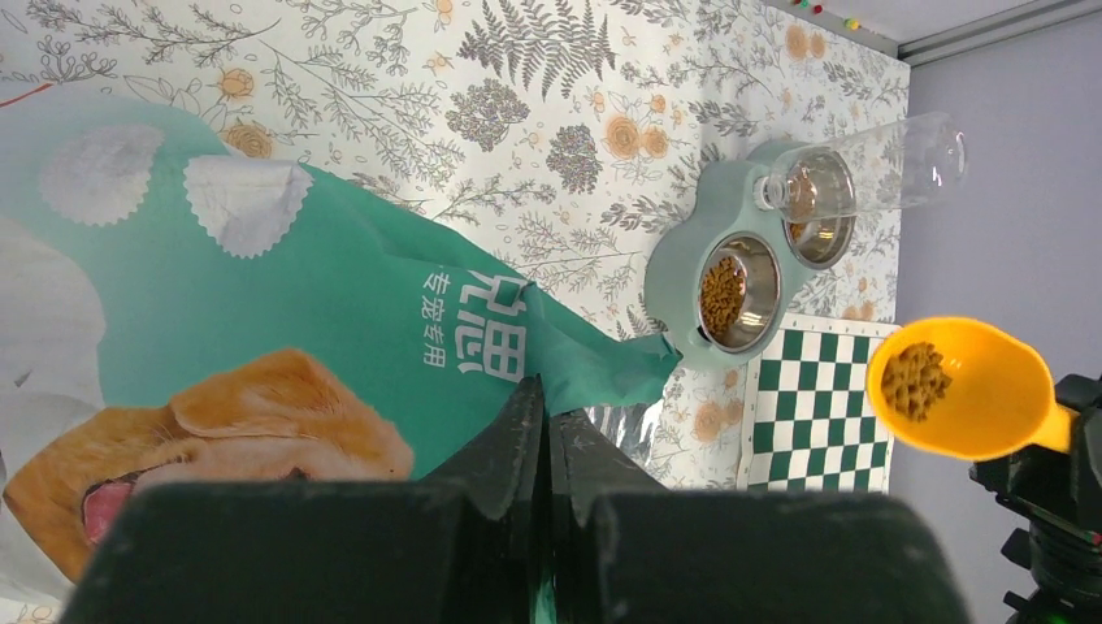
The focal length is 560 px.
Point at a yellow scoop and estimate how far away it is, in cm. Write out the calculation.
Location: (997, 415)
Edges: (957, 458), (987, 324)
Size in pixels = sqrt((987 - 957)**2 + (458 - 324)**2) = 137 px
True size ~ 6.3 cm
Distance = focal length * true size / size in pixels = 560 * 6.3 / 137 = 25.8 cm
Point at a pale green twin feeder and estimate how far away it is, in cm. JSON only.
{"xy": [889, 168], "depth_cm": 45.3}
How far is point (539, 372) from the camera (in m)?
0.14
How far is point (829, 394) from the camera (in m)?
0.73
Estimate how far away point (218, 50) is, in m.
0.36
